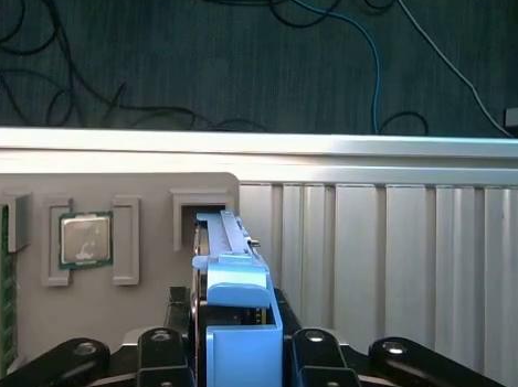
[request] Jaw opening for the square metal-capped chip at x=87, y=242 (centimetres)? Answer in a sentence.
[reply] Side to side, the width of the square metal-capped chip at x=87, y=242 is about 3.5 centimetres.
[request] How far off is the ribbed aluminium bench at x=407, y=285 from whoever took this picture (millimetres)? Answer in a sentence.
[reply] Along the camera's viewing axis, the ribbed aluminium bench at x=407, y=285 is 329 millimetres out.
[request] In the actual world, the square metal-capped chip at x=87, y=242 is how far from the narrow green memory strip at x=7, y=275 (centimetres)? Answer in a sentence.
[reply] The square metal-capped chip at x=87, y=242 and the narrow green memory strip at x=7, y=275 sit about 5.5 centimetres from each other.
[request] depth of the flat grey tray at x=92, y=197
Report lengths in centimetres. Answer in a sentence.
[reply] The distance from the camera to the flat grey tray at x=92, y=197 is 30.7 centimetres.
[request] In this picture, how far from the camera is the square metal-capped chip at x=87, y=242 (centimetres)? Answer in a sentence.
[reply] In this image, the depth of the square metal-capped chip at x=87, y=242 is roughly 29.9 centimetres.
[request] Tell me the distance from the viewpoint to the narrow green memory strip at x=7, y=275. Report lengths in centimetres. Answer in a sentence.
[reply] In this image, the depth of the narrow green memory strip at x=7, y=275 is roughly 28.5 centimetres.
